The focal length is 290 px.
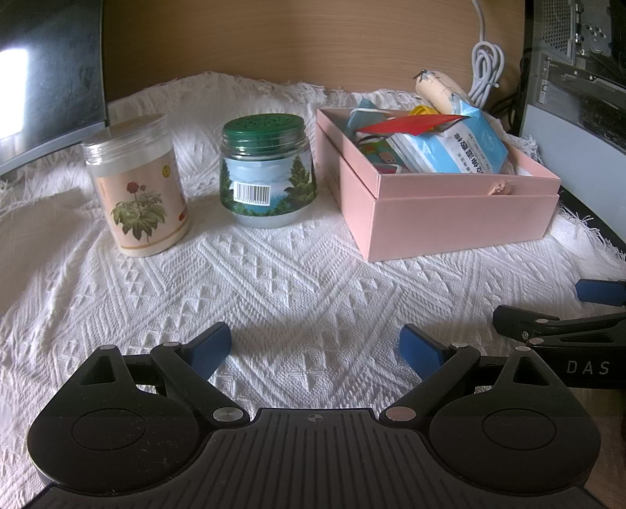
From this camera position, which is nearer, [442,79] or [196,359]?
[196,359]

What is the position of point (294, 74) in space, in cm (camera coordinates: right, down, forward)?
(-2.8, -24.6, 33.9)

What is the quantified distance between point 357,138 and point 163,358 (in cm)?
23.0

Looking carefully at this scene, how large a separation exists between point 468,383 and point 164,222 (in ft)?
0.707

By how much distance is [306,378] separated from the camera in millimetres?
134

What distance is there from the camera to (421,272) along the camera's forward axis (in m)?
0.194

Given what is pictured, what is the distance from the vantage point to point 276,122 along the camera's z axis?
0.678ft

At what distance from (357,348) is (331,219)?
12.5cm

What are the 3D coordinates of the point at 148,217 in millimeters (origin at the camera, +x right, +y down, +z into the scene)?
(-123, -30, 189)

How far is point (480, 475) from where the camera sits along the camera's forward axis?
0.037 meters

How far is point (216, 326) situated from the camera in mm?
131

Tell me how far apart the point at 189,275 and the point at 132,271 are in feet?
0.171

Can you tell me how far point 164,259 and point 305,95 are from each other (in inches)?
10.87

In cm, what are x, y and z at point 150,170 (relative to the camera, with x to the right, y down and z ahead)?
(-11.5, -6.1, 17.5)

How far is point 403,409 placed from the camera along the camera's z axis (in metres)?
0.062

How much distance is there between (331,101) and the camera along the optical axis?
348 millimetres

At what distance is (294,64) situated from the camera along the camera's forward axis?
1.083ft

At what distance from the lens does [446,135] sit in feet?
0.644

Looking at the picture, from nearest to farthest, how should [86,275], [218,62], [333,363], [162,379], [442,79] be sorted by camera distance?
[162,379]
[333,363]
[86,275]
[442,79]
[218,62]

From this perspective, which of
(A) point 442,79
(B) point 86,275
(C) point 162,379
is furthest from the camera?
(A) point 442,79

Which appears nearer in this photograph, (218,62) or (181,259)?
(181,259)

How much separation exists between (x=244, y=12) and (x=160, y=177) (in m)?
0.278

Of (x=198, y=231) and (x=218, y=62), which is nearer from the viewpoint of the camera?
(x=198, y=231)
